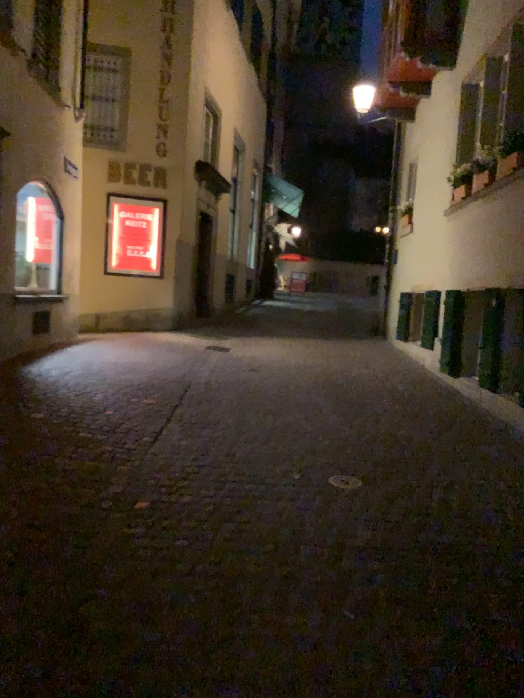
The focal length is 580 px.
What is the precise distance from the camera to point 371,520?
10.2 feet

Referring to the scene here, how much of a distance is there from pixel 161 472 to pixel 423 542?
1.66 metres

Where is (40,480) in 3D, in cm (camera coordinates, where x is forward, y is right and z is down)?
(332, -125, 79)

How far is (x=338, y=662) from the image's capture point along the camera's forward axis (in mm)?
1947

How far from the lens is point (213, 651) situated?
202cm

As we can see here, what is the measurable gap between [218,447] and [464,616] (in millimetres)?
2246

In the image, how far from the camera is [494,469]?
406cm

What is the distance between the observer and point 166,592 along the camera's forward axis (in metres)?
2.35

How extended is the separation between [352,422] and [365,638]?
290cm

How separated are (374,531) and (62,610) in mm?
1542

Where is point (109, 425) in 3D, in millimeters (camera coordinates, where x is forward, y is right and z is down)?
(4543, -1180, 653)

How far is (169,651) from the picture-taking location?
2002 millimetres

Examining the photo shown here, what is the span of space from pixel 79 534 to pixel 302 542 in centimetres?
108

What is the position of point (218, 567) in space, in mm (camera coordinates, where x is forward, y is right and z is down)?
(2572, -187, 994)

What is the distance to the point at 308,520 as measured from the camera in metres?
3.08

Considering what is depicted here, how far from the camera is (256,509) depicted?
3.18 metres

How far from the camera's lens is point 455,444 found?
180 inches
